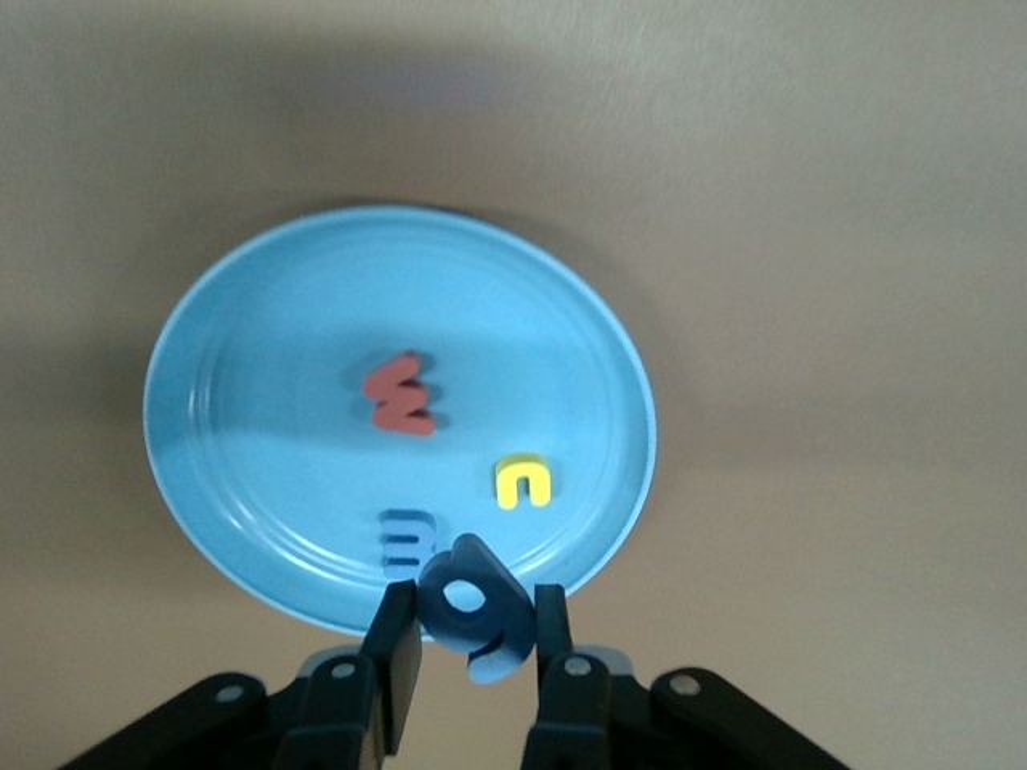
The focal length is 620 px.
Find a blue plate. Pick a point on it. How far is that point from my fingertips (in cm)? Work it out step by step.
Where the fingertips would meet: pixel (476, 613), depth ≈ 16.4 cm
Blue plate: pixel (280, 477), depth ≈ 26.9 cm
Forward = object depth - fingertip depth = 26.9 - 16.4 = 10.5 cm
Right of the fingertips ≈ -9.2 cm
Down from the fingertips ≈ -2.1 cm
Straight-line distance = √(forward² + right² + down²) = √(10.5² + (-9.2)² + (-2.1)²) = 14.1 cm
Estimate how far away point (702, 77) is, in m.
0.209
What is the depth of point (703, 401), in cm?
26.5
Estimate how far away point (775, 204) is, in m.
0.229
